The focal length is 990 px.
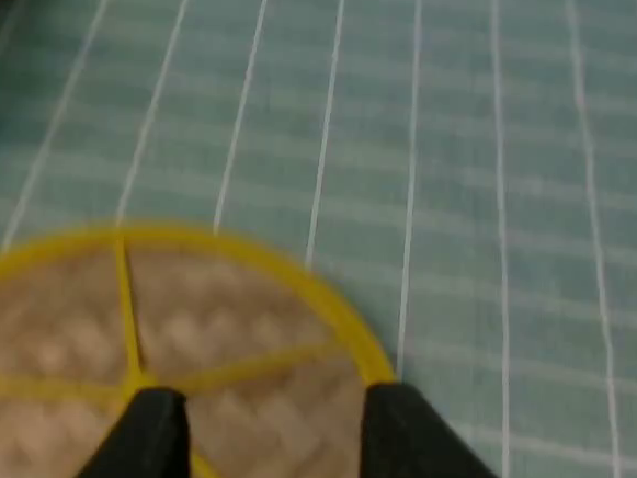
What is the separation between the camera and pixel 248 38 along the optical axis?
1.751 feet

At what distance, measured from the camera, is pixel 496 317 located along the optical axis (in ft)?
1.456

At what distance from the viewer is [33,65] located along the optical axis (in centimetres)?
49.8

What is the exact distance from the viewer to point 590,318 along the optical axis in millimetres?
451

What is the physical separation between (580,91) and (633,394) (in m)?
0.181

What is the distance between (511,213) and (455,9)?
151mm

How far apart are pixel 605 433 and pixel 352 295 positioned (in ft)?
0.377

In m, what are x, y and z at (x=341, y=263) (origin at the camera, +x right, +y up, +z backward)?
(0.010, -0.011, -0.448)

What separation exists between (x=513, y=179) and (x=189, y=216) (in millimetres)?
161

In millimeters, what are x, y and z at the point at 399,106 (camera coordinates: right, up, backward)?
(42, 68, -516)

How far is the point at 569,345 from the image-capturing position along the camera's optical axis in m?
0.440

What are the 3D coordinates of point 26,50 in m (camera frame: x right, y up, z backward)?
(-0.152, 0.098, -0.505)

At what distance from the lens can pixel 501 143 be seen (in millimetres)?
509

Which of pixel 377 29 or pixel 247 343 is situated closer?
pixel 247 343

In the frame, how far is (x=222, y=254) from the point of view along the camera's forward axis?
0.425 m

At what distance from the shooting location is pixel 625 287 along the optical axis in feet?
1.521

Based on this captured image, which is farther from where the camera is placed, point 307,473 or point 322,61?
point 322,61

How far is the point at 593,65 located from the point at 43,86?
0.296 meters

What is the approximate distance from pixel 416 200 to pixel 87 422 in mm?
195

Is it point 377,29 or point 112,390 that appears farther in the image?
point 377,29

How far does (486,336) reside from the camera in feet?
1.433
